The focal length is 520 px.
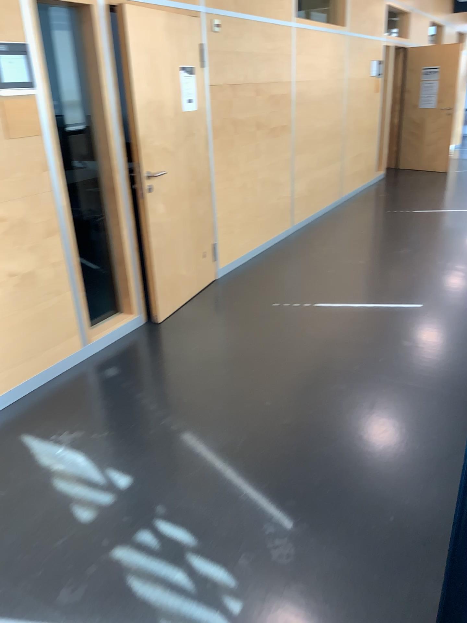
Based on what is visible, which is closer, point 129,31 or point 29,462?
point 29,462

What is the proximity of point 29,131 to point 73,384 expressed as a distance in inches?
55.3

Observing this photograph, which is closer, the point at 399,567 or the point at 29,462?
the point at 399,567

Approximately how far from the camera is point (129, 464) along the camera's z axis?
2328 millimetres

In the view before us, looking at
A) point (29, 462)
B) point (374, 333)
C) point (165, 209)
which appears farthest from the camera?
point (165, 209)

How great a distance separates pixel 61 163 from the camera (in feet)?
9.44

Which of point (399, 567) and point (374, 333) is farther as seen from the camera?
point (374, 333)

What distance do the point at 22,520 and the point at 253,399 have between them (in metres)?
1.24

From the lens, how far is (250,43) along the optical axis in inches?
174

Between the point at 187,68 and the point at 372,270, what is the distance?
2.25 metres

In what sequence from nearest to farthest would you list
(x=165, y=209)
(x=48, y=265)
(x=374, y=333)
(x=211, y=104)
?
1. (x=48, y=265)
2. (x=374, y=333)
3. (x=165, y=209)
4. (x=211, y=104)

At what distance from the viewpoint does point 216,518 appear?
2.02 metres

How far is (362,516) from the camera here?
1994 mm

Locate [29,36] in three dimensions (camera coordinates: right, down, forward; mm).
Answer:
(-1008, -1330, 2572)

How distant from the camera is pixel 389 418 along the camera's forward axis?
2.56 m

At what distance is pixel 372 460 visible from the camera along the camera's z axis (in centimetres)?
229

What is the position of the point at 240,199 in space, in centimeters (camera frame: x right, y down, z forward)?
(8, -96, 476)

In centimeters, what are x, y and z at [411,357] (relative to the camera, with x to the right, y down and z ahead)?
(108, 32, 313)

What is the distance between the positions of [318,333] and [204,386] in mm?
958

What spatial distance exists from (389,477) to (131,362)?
1.69m

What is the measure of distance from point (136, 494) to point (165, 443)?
0.35 meters

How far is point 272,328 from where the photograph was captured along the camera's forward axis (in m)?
3.56

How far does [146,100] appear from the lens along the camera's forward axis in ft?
11.0
